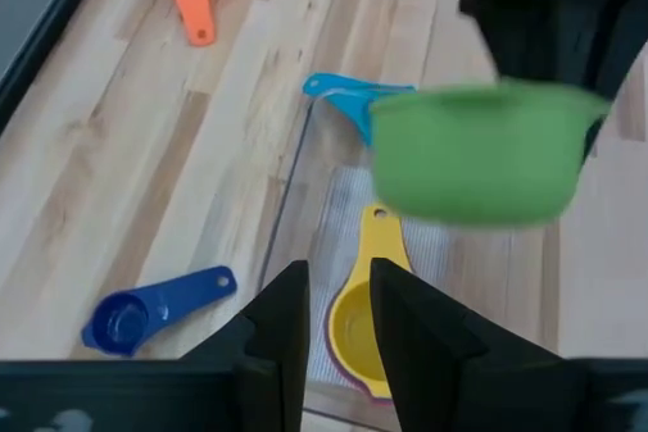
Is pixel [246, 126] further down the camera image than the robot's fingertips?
No.
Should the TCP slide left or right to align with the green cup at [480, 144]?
With the gripper as reference, the green cup at [480, 144] sits to the right.
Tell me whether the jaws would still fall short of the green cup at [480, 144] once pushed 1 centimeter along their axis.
yes
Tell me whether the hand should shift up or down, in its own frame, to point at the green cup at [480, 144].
To aim directly at the green cup at [480, 144], the end effector must shift, in its own frame, up.
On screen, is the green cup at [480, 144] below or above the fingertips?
In the photo, the green cup at [480, 144] is above the fingertips.
